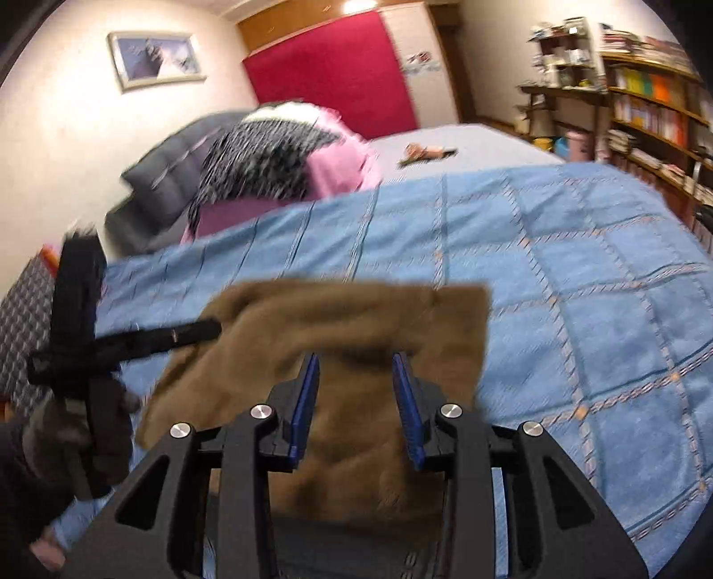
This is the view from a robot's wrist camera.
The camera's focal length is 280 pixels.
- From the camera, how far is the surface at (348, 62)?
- That's 92.9 in.
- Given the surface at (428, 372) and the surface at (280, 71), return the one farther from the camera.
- The surface at (280, 71).
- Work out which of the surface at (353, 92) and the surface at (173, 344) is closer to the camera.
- It's the surface at (173, 344).
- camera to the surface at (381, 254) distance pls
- Depth: 16.2 in.
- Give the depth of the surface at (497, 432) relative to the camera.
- It's about 2.8 in away.
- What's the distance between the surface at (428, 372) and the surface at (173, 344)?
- The distance is about 6.7 in.
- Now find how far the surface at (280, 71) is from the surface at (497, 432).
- 149.6 in
